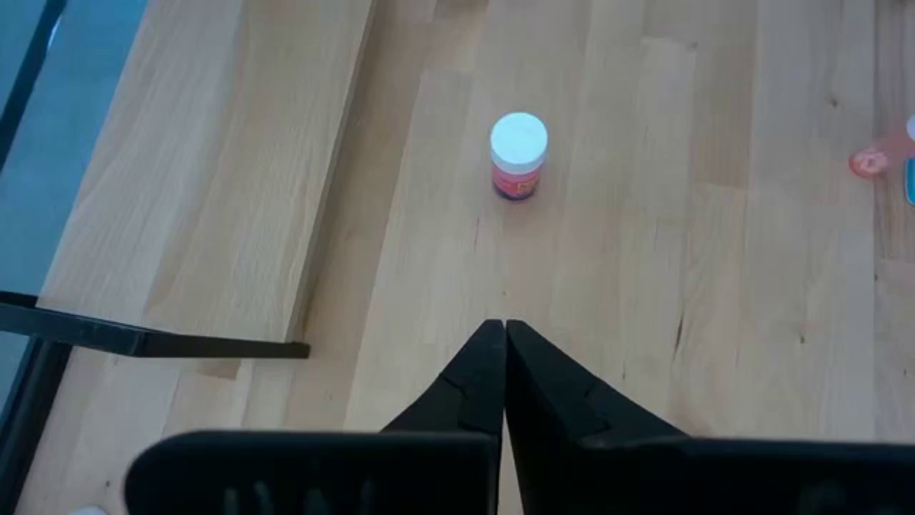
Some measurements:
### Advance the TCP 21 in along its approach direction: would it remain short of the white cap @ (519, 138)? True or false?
false

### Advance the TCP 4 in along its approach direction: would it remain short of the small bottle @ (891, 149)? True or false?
true

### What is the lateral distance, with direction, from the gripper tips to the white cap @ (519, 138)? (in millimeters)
right 29 mm

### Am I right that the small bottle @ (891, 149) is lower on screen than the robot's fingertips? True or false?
false

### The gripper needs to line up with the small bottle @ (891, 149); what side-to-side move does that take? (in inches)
right 12 in

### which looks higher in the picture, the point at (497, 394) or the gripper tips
the gripper tips

